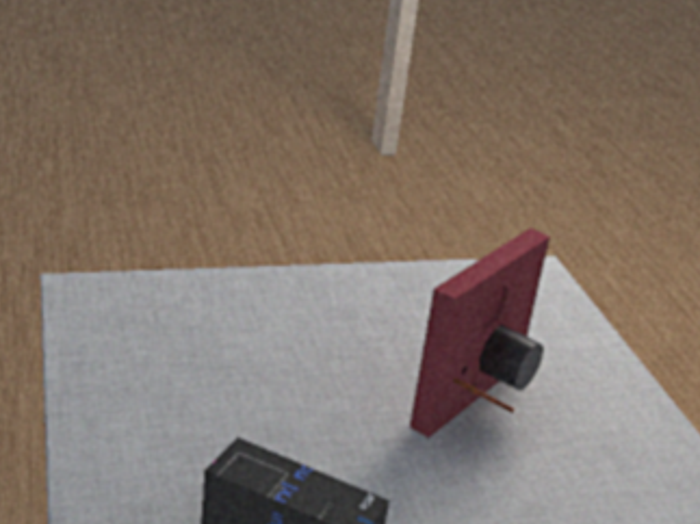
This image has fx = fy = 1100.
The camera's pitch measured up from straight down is 60 deg.
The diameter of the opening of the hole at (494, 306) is 5 cm.
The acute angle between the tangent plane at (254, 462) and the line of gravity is 90 deg.
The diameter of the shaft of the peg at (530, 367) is 5 cm.
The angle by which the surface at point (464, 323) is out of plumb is 0 deg.
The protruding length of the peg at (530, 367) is 4 cm.
